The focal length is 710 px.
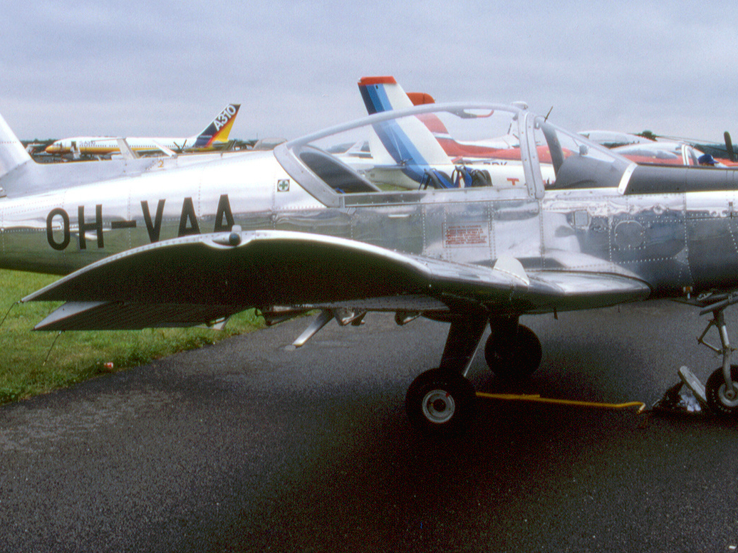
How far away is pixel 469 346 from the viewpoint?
463cm

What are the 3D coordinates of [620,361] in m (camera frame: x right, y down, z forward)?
(2.22, 0.73, 6.47)

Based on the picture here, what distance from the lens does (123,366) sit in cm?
628

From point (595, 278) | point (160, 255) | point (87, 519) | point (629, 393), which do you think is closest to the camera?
point (160, 255)

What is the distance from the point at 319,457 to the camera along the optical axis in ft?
13.9

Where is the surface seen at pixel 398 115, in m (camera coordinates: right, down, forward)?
(0.20, -1.09, 4.74)

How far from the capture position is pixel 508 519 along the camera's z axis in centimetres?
350

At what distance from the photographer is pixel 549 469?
4079 millimetres

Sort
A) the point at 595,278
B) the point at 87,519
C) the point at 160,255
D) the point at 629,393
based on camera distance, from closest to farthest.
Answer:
the point at 160,255 < the point at 87,519 < the point at 595,278 < the point at 629,393

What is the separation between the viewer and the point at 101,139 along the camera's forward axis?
186ft

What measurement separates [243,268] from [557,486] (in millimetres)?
2011

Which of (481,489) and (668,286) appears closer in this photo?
(481,489)

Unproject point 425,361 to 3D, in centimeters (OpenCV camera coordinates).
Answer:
(50, 75, 648)

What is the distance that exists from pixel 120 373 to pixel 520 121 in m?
3.90

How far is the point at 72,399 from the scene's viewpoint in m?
5.36

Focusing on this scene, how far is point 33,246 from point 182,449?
2.04 meters

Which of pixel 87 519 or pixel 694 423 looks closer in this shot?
pixel 87 519

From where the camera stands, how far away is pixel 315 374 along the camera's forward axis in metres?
6.06

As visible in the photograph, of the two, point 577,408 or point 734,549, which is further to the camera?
point 577,408

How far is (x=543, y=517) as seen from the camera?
11.5ft

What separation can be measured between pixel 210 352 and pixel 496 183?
3.47 m

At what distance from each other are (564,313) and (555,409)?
162 inches

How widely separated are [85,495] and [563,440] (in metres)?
2.77
